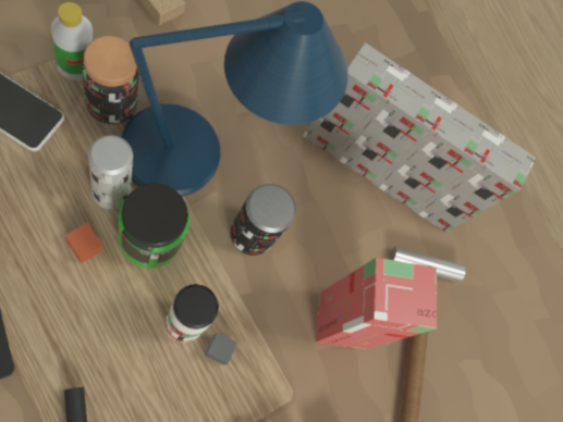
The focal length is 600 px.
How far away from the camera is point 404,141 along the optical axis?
32.82 inches

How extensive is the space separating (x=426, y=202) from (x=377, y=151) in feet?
0.376

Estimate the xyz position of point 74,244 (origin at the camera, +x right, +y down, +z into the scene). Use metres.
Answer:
(-0.272, 0.044, 0.773)

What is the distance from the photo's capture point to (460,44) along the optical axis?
1.922 meters

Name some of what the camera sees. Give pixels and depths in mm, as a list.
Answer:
- jar (153, 225): 725 mm
- phone (5, 106): 832 mm
- can (191, 312): 679 mm

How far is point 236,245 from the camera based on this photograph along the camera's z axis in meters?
0.849

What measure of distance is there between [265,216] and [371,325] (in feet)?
0.611

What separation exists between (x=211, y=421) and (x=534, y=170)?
4.608ft

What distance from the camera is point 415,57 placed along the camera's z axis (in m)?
1.060

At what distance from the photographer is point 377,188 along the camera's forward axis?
95.5cm

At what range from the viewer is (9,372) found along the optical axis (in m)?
0.720

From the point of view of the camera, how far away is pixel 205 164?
2.857ft

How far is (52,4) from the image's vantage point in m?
0.915

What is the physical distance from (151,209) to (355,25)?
1.744 feet

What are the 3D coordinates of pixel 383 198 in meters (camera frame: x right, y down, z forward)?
(0.159, -0.019, 0.952)
